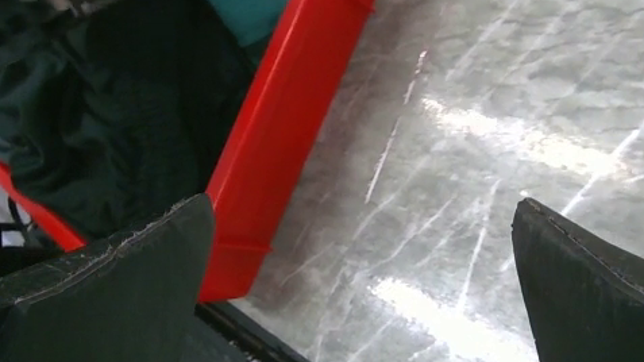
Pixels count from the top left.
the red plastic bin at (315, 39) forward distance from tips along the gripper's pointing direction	17cm
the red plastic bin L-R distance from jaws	left by 3cm
